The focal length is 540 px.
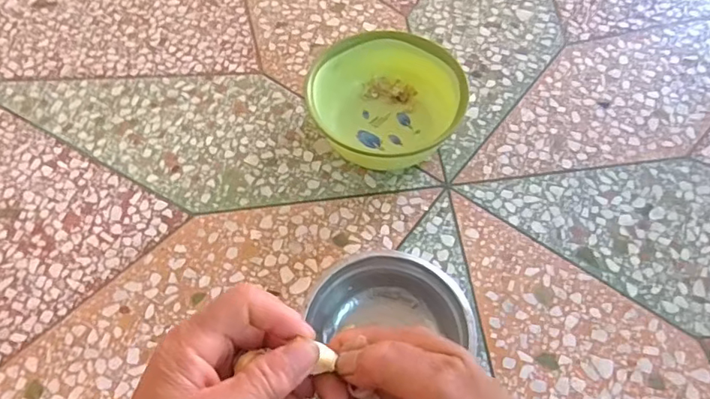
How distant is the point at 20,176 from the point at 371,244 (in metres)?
0.61

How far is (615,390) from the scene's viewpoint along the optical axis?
0.74 meters

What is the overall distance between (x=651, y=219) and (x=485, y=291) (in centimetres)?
30.0

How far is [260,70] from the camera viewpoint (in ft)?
3.44

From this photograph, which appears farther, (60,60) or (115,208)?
(60,60)

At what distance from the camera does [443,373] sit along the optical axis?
0.820 ft

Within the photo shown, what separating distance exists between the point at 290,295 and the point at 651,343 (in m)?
0.52

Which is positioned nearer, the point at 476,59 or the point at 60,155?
the point at 60,155

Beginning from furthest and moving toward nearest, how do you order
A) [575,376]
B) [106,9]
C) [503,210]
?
[106,9] > [503,210] > [575,376]

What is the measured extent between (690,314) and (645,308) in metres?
0.06

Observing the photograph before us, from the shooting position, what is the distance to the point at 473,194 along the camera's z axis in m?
0.90

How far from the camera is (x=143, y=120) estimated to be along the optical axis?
991 millimetres

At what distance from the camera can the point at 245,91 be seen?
3.332 ft

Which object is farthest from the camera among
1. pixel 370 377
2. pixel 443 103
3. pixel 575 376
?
pixel 443 103

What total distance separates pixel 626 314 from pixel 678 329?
0.07 metres

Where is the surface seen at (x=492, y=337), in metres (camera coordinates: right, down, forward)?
(0.197, 0.198, 0.779)

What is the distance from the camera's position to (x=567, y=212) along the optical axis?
87.6cm

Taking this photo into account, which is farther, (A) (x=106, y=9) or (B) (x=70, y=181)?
(A) (x=106, y=9)

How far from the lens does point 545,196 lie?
89.3cm

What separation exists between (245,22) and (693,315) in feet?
3.11

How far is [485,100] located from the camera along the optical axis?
99.9 cm

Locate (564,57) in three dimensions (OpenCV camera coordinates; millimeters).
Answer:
(401, -273, 1044)

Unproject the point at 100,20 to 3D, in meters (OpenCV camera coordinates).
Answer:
(-0.526, -0.370, 1.123)
